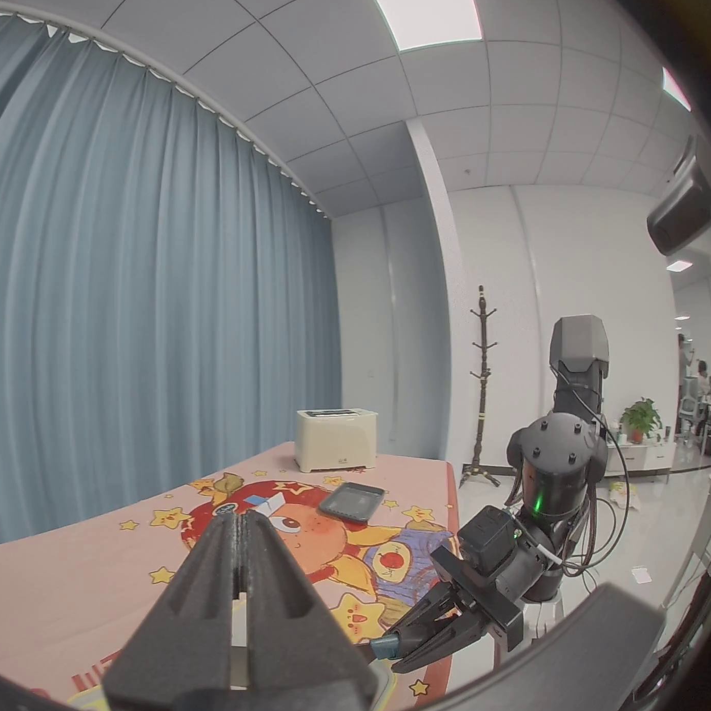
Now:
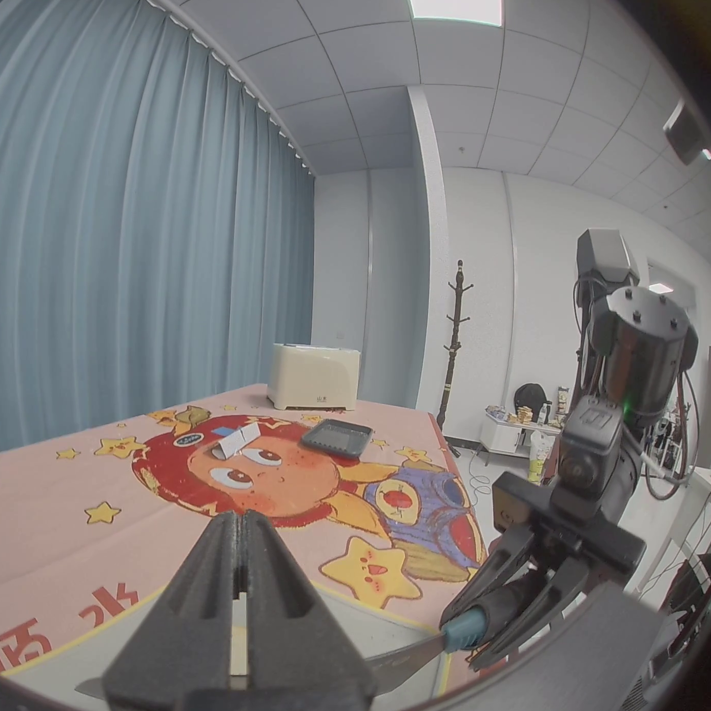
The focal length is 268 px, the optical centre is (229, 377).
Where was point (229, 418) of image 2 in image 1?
[260, 484]
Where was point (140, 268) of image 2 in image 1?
[174, 338]
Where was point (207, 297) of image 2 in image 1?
[237, 356]
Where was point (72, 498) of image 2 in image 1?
[138, 563]
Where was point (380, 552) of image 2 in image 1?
[365, 605]
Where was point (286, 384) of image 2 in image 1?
[309, 449]
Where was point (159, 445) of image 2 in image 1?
[201, 515]
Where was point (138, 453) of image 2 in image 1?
[184, 523]
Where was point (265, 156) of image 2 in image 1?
[280, 210]
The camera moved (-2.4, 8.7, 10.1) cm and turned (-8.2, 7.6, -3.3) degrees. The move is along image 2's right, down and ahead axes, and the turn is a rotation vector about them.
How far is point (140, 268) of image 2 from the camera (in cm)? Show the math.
Match in image 1: (174, 338)
Lens distortion: too large to triangulate
Depth ≈ 106.0 cm
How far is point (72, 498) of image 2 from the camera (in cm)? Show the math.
Match in image 1: (138, 563)
Lens distortion: too large to triangulate
Depth ≈ 25.6 cm
